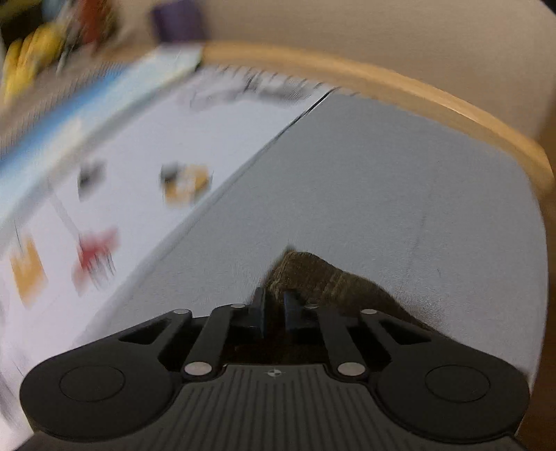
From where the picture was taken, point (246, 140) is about 33.3cm away.
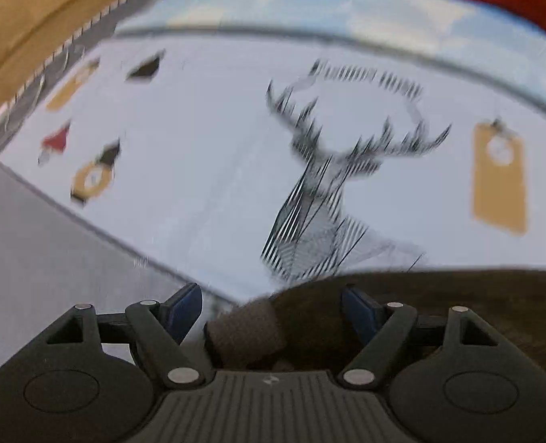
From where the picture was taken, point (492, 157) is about 21.9cm away.
